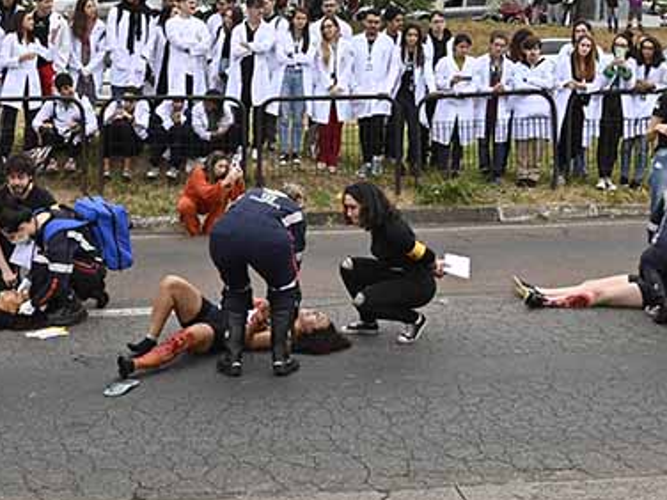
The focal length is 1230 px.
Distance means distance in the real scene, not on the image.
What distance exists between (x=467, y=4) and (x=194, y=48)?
111ft

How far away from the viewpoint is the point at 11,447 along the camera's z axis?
608 centimetres

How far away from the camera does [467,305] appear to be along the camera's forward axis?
9130 millimetres

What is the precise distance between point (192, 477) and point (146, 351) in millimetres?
1667

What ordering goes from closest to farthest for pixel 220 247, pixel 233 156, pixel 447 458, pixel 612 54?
1. pixel 447 458
2. pixel 220 247
3. pixel 233 156
4. pixel 612 54

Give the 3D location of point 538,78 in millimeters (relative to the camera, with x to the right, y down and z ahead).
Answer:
(2307, -1947, 14149)

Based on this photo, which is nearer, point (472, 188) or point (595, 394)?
point (595, 394)

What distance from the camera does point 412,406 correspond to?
6894 mm

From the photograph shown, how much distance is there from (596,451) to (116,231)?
3.80 metres

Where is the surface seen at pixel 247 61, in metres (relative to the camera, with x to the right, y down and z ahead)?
(-1.00, -2.21, 14.26)

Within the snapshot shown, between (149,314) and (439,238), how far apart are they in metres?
4.11

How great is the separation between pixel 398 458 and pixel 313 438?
1.56ft

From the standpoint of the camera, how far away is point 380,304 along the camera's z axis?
26.6 ft

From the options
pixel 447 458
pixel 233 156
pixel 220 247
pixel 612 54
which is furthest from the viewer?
pixel 612 54

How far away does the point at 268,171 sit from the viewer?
1386 cm

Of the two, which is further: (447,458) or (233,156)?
(233,156)

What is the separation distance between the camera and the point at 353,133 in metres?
14.0

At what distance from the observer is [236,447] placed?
6.20m

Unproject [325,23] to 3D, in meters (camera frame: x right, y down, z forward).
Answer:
(-0.09, -2.66, 14.36)

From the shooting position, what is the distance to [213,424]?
6.52m

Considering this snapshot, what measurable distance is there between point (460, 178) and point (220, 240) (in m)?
6.78

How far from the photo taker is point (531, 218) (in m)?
13.3

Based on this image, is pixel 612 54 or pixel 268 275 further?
pixel 612 54
